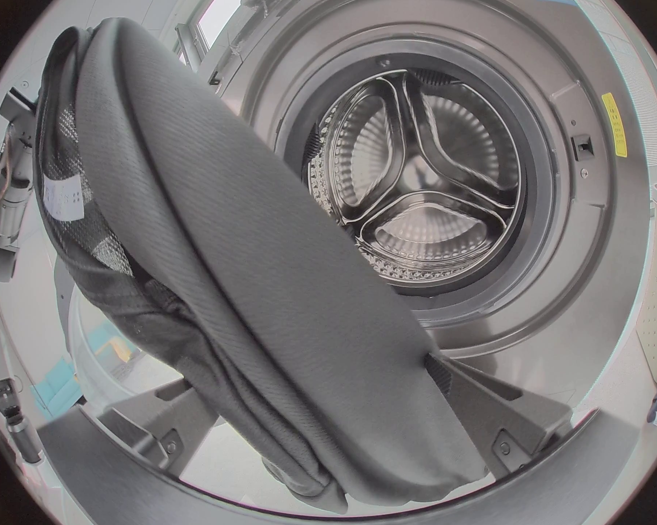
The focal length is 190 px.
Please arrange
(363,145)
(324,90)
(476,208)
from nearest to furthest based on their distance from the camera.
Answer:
1. (324,90)
2. (476,208)
3. (363,145)

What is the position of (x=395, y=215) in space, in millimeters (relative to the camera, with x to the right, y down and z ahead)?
(173, -122, 468)

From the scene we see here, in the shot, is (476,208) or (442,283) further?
(476,208)

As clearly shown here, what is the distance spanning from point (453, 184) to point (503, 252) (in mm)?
246

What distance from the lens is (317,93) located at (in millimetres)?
157

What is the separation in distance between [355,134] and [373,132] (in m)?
0.051

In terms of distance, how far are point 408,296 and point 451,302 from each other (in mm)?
76

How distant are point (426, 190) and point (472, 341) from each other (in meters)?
0.335

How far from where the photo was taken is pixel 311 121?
0.664 ft

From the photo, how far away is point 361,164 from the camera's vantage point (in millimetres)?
454

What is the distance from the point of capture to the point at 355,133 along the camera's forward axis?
423mm

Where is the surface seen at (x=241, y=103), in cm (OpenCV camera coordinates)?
(-12.0, -21.8, 19.7)

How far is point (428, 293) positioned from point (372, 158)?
35.1 centimetres

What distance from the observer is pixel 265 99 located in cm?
18.6

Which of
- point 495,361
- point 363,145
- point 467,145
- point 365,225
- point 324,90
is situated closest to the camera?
point 324,90

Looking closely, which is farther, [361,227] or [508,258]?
[361,227]

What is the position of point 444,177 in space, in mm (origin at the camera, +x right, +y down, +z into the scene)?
(255, -187, 352)

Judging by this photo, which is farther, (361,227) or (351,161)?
(361,227)

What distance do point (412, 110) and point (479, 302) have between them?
40.5 cm

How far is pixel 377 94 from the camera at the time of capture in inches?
13.37

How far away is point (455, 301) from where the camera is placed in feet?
0.649

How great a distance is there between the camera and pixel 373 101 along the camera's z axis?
35.7 centimetres

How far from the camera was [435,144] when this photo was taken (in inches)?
12.81
